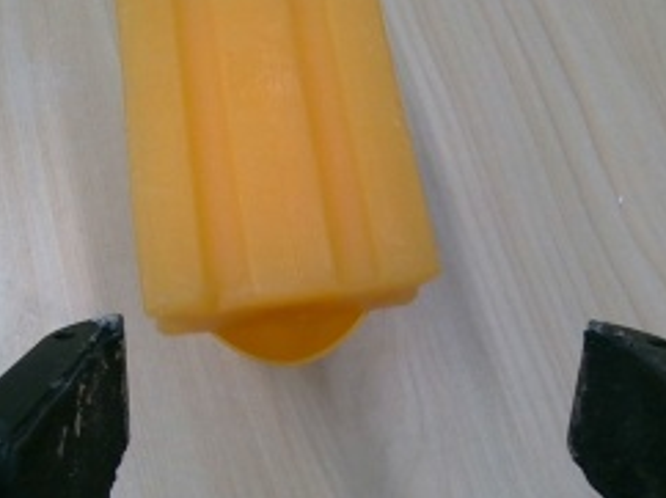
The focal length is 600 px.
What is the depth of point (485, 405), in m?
0.223
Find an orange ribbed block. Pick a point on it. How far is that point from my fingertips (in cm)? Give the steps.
Where the fingertips would meet: at (338, 339), depth ~ 11.2 cm
Orange ribbed block: at (282, 221), depth ~ 14.6 cm
Ahead = object depth - fingertip depth = 14.6 - 11.2 = 3.4 cm
Right of the fingertips ~ -1.1 cm
Down from the fingertips ~ -2.7 cm
Straight-line distance = sqrt(ahead**2 + right**2 + down**2) = sqrt(3.4**2 + (-1.1)**2 + (-2.7)**2) = 4.5 cm
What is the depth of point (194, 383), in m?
0.220
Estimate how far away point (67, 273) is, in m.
0.228
